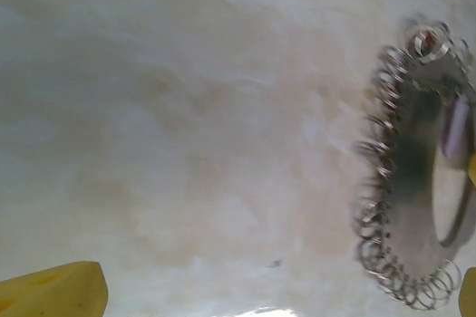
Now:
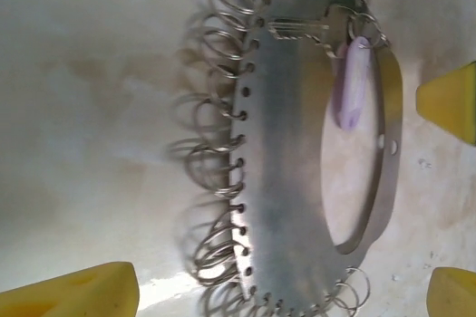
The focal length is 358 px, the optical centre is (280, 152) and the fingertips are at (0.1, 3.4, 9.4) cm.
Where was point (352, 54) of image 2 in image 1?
[457, 106]
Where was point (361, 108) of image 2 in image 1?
[459, 146]
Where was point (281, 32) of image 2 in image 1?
[420, 85]
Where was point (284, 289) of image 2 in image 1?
[405, 257]
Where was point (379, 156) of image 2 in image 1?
[468, 183]
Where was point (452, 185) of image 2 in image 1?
out of view
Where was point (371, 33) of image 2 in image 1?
[470, 94]
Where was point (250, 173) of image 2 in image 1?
[394, 170]
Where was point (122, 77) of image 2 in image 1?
[338, 99]
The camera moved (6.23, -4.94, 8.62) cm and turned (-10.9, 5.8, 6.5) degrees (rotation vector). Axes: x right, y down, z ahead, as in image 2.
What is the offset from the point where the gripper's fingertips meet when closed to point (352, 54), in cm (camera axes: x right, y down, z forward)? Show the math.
Same point in image 1: (457, 106)
Lens distortion: small
Corrected for the turn = (457, 106) rotated by (10.9, -5.8, -6.5) degrees = (411, 20)
Shift in x = 411 - 352 = 59 px
Pixels from centre = 411 - 280 = 131 px
Depth = (focal length · move right - pixels from centre · move ahead) / shift = (358 · 6.23 - 131 · 8.62) / 59 = (2230.34 - 1129.22) / 59 = 1101.12 / 59 = 18.7 cm
Right of the camera = (x - centre x) · depth / focal length = (352 - 280) · 18.7 / 358 = 3.8 cm
Down from the camera = (y - centre y) · depth / focal length = (54 - 152) · 18.7 / 358 = -5.1 cm
Offset = (right, down, depth) - fingertips = (3.8, -5.1, 18.7) - (0.1, 3.4, 9.4) = (3.7, -8.5, 9.3) cm
Would closing now pinch that exact spot? no
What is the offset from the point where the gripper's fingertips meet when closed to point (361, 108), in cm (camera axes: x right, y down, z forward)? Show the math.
Same point in image 1: (459, 146)
Lens distortion: small
Corrected for the turn = (459, 146) rotated by (10.9, -5.8, -6.5) degrees = (414, 61)
Shift in x = 414 - 361 = 53 px
Pixels from centre = 414 - 280 = 134 px
Depth = (focal length · move right - pixels from centre · move ahead) / shift = (358 · 6.23 - 134 · 8.62) / 53 = (2230.34 - 1155.08) / 53 = 1075.26 / 53 = 20.3 cm
Right of the camera = (x - centre x) · depth / focal length = (361 - 280) · 20.3 / 358 = 4.6 cm
Down from the camera = (y - centre y) · depth / focal length = (108 - 152) · 20.3 / 358 = -2.5 cm
Offset = (right, down, depth) - fingertips = (4.6, -2.5, 20.3) - (0.1, 3.4, 9.4) = (4.5, -5.9, 10.9) cm
Would closing now pinch that exact spot? no
